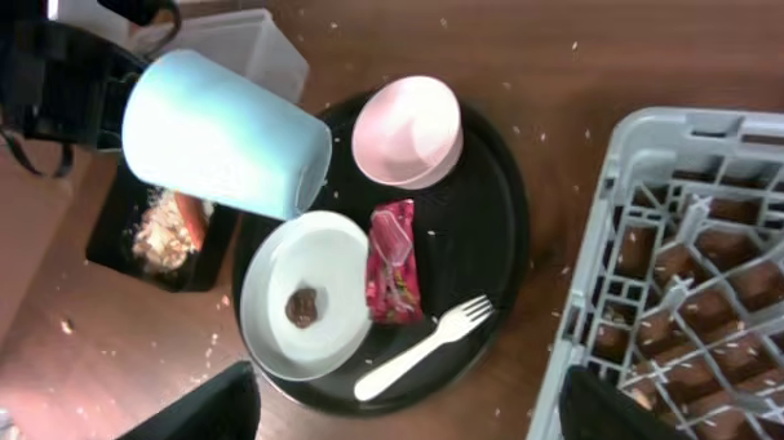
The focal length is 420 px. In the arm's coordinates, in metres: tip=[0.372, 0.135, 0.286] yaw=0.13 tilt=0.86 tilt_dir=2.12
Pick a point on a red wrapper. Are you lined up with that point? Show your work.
Red wrapper: at (394, 298)
Where the gripper would land if lowered straight down: (537, 383)
Gap right in the picture ≈ -0.138 m
Gap up in the picture ≈ 0.077 m
Picture right, in the arm's axes = (cos(yaw), sin(yaw)) = (cos(0.13), sin(0.13)) = (0.992, 0.130)
Picture up, in the arm's axes = (-sin(yaw), cos(yaw)) = (-0.130, 0.992)
Move = gap right × picture right + gap up × picture up = -0.138 × (0.992, 0.130) + 0.077 × (-0.130, 0.992) = (-0.147, 0.058) m
New position = tip + move = (0.372, 0.135) + (-0.147, 0.058) = (0.225, 0.193) m
Distance to move = √((-0.147)² + 0.058²) = 0.158 m
Lined up (within 0.02 m)? 0.158 ≥ 0.02, so no
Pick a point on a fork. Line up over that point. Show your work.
Fork: at (468, 314)
Where the gripper would land if lowered straight down: (537, 383)
Gap right in the picture ≈ -0.070 m
Gap up in the picture ≈ 0.060 m
Picture right, in the arm's axes = (cos(yaw), sin(yaw)) = (cos(0.13), sin(0.13)) = (0.992, 0.130)
Picture up, in the arm's axes = (-sin(yaw), cos(yaw)) = (-0.130, 0.992)
Move = gap right × picture right + gap up × picture up = -0.070 × (0.992, 0.130) + 0.060 × (-0.130, 0.992) = (-0.077, 0.050) m
New position = tip + move = (0.372, 0.135) + (-0.077, 0.050) = (0.295, 0.185) m
Distance to move = √((-0.077)² + 0.050²) = 0.092 m
Lined up before the move (within 0.02 m)? 0.092 ≥ 0.02, so no
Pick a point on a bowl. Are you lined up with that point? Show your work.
Bowl: at (408, 124)
Where the gripper would land if lowered straight down: (537, 383)
Gap right in the picture ≈ -0.130 m
Gap up in the picture ≈ 0.278 m
Picture right, in the arm's axes = (cos(yaw), sin(yaw)) = (cos(0.13), sin(0.13)) = (0.992, 0.130)
Picture up, in the arm's axes = (-sin(yaw), cos(yaw)) = (-0.130, 0.992)
Move = gap right × picture right + gap up × picture up = -0.130 × (0.992, 0.130) + 0.278 × (-0.130, 0.992) = (-0.165, 0.259) m
New position = tip + move = (0.372, 0.135) + (-0.165, 0.259) = (0.207, 0.394) m
Distance to move = √((-0.165)² + 0.259²) = 0.307 m
Lined up (within 0.02 m)? 0.307 ≥ 0.02, so no
